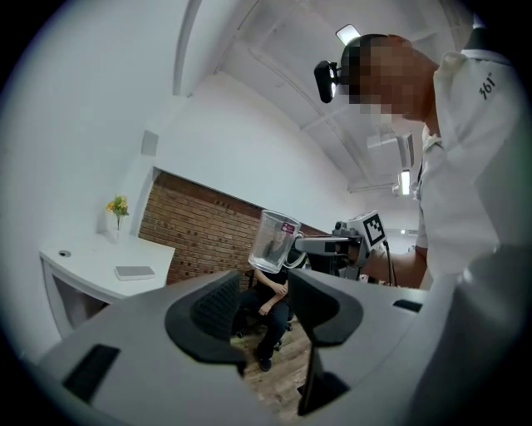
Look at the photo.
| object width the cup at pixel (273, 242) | 6 centimetres |
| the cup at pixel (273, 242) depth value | 21 centimetres |
